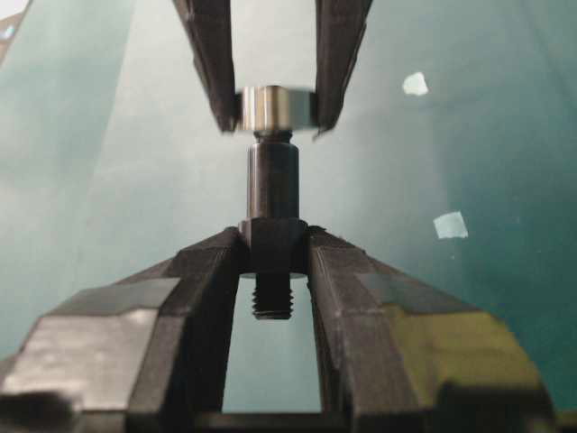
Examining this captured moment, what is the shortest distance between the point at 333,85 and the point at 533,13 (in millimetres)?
193

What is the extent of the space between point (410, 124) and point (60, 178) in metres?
0.204

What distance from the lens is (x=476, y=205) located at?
9.66 inches

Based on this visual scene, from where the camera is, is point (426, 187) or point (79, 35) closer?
point (426, 187)

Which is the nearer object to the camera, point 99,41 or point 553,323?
point 553,323

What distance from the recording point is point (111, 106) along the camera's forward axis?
0.375m

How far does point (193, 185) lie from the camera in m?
0.306

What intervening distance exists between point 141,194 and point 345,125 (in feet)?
0.376

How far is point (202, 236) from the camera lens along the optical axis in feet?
0.927

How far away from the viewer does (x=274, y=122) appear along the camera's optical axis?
16.5 cm

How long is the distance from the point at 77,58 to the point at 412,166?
0.924ft

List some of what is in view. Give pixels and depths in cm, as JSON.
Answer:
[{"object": "shaft", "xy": [273, 194], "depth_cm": 16.7}]

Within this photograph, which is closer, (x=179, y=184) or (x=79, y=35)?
(x=179, y=184)

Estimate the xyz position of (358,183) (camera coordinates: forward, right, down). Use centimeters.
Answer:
(27.2, 3.4, -1.9)

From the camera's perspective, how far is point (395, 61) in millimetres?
315

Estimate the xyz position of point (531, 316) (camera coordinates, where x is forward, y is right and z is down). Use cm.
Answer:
(21.1, 8.9, 3.3)

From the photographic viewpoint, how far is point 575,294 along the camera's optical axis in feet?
0.690

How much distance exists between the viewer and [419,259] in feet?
0.783
